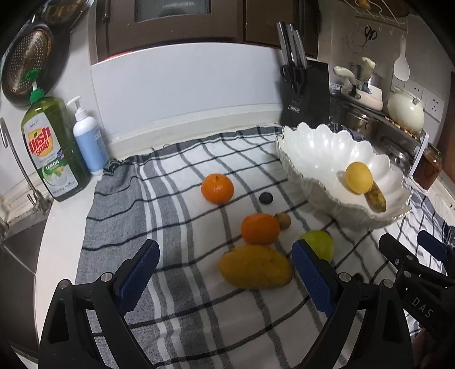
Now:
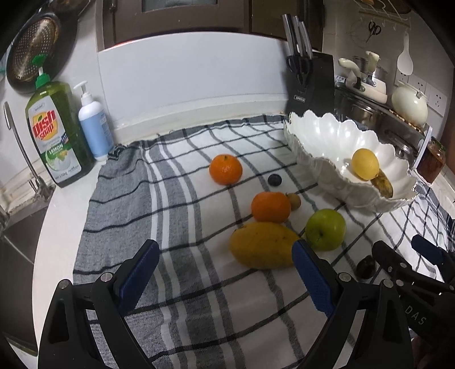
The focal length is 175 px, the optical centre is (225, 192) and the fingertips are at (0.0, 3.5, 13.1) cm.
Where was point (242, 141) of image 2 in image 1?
[235, 156]
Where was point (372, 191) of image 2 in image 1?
[361, 212]
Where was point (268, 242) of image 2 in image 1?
[256, 266]
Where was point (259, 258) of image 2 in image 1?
[247, 281]
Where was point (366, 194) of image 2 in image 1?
[355, 214]
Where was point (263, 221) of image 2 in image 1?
[252, 244]
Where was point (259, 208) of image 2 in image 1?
[248, 230]
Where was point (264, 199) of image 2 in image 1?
[253, 221]
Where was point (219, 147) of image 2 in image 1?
[212, 163]
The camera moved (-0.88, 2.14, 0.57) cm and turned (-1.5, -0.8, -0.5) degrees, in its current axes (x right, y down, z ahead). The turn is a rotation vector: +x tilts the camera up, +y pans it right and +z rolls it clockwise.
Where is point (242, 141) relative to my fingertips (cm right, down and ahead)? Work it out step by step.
Match in image 1: (235, 156)
Lens distortion: too large to triangulate
Depth ~ 35.3 cm
Right of the camera ~ 3.6 cm
Down from the camera ~ -10.7 cm
From the fingertips = (right, down, depth) - fingertips = (3.6, -10.7, 35.3) - (0.0, 3.5, 13.1) = (3.6, -14.2, 22.2) cm
Between the fingers? no
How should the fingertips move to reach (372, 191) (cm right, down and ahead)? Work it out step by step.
Match in image 1: (361, 212)
Lens distortion: too large to triangulate
Depth ~ 14.8 cm
Right of the camera ~ 16.7 cm
Down from the camera ~ -0.2 cm
From the fingertips = (right, down, depth) - fingertips = (16.7, -0.2, 14.8) - (0.0, 3.5, 13.1) = (16.7, -3.7, 1.7) cm
Between the fingers? no
